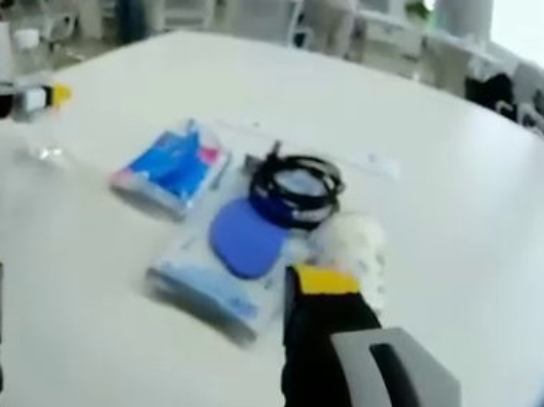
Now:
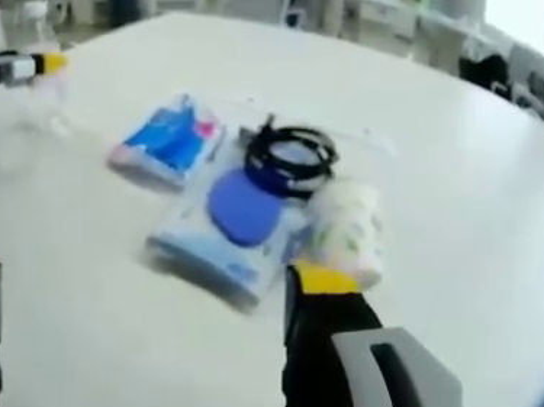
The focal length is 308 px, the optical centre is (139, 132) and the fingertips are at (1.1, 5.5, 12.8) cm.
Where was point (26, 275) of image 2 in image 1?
[25, 300]
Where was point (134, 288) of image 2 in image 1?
[133, 318]
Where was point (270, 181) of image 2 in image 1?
[275, 212]
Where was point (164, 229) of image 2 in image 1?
[165, 260]
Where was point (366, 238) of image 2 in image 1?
[369, 275]
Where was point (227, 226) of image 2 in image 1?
[228, 258]
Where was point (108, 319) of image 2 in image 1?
[105, 348]
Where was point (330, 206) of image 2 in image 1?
[334, 242]
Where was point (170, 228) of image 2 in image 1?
[171, 259]
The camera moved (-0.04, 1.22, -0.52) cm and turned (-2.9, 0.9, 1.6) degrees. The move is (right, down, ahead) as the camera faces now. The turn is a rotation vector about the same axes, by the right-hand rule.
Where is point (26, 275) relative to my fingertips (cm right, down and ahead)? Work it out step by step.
Same point in image 1: (25, 300)
Lens distortion: too large to triangulate
Depth by eye ≈ 23.5 cm
Right of the camera ≈ -9.8 cm
Down from the camera ≈ 12.5 cm
From the fingertips = (right, down, depth) - fingertips = (-9.8, 12.5, 23.5) - (1.1, 5.5, 12.8) = (-10.9, 7.0, 10.7) cm
Would the fingertips close on that exact spot? no
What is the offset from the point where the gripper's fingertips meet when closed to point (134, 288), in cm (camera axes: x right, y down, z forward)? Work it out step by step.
Same point in image 1: (133, 318)
Lens distortion: too large to triangulate
Depth by eye ≈ 22.3 cm
Right of the camera ≈ -0.4 cm
Down from the camera ≈ 12.5 cm
From the fingertips = (right, down, depth) - fingertips = (-0.4, 12.5, 22.3) - (1.1, 5.5, 12.8) = (-1.5, 7.0, 9.5) cm
Would the fingertips close on that exact spot? no
